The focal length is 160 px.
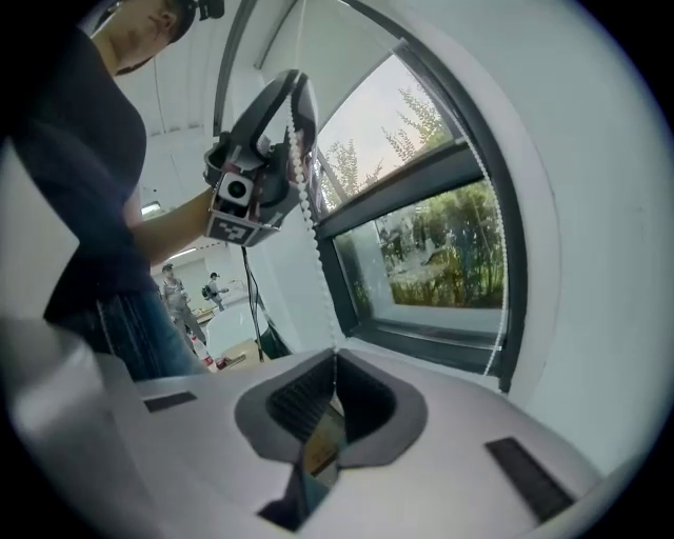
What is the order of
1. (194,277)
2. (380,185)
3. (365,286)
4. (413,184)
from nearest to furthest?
(413,184), (380,185), (365,286), (194,277)

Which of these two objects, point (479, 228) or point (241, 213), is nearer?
point (241, 213)

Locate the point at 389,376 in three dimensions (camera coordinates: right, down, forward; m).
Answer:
(0.024, 0.051, 0.066)

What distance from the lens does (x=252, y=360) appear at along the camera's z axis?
0.72 m

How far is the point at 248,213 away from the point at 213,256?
5645 mm

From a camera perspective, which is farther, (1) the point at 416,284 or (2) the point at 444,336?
(1) the point at 416,284

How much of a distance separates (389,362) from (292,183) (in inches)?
5.95

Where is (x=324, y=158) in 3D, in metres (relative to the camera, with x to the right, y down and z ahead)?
(-0.086, -0.658, 0.810)

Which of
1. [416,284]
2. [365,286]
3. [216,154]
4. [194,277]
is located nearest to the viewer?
[216,154]

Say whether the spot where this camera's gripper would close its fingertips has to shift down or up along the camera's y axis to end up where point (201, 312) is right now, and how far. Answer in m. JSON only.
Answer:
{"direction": "down", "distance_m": 1.336}

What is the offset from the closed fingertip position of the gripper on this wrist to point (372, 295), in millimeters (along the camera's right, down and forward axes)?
(207, 96, 854)

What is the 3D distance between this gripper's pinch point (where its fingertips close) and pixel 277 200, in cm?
13.1

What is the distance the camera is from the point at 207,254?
4164 mm

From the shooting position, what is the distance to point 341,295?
34.30 inches

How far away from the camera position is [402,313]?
805 mm

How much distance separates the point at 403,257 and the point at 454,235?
25.0 cm

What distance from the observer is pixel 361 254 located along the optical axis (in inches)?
36.36

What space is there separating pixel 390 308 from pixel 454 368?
47.6 centimetres

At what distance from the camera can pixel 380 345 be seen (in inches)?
27.32

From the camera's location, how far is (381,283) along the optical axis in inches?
34.43

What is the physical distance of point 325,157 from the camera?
0.80 m

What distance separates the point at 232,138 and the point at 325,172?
0.86m

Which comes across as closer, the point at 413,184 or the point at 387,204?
the point at 413,184

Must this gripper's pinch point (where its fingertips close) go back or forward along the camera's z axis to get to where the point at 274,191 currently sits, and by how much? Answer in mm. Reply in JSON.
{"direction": "forward", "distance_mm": 26}

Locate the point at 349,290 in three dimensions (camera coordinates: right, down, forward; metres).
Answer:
(0.054, 0.108, 0.904)

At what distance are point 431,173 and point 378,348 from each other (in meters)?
0.72

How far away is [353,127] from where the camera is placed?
23.52 inches
